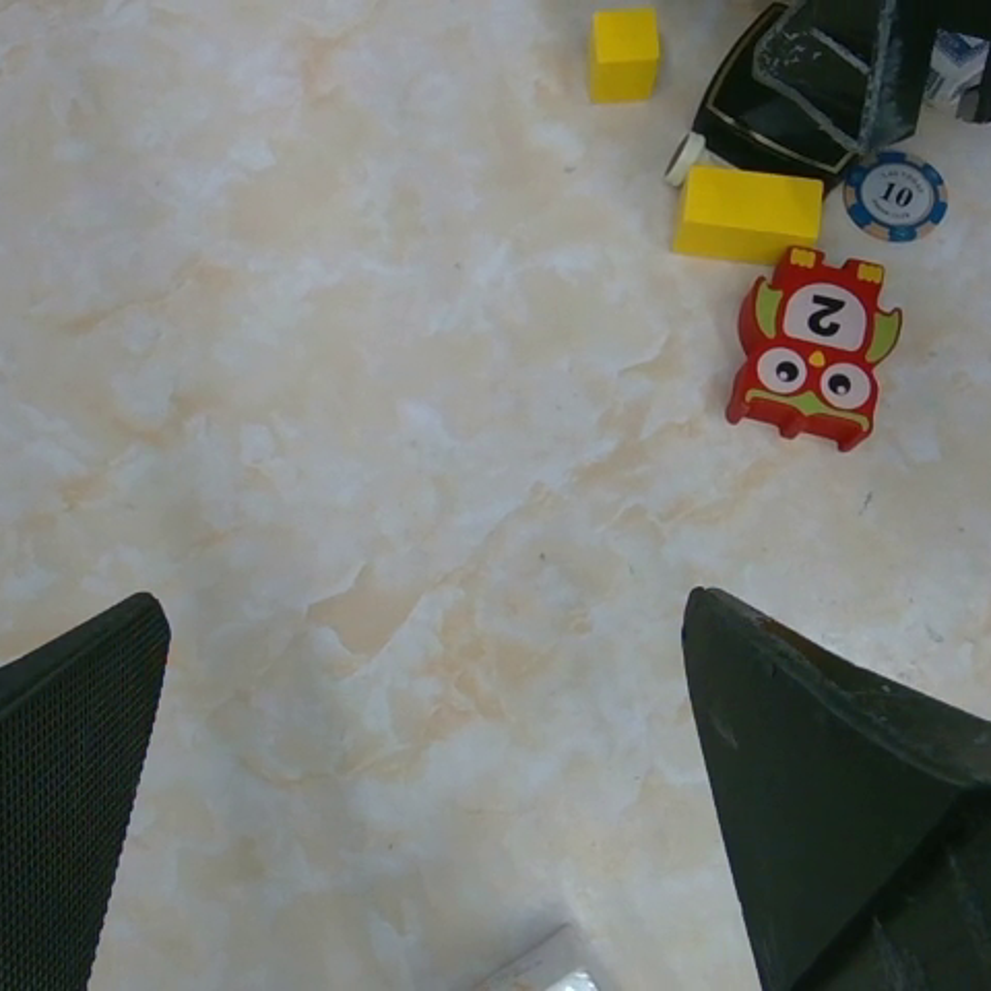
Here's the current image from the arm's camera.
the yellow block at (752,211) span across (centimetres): 3.2
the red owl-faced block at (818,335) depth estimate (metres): 0.327
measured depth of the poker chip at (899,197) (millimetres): 356
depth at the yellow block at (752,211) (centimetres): 33.5
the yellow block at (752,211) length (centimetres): 5.3
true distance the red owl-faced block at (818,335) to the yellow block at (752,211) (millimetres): 53
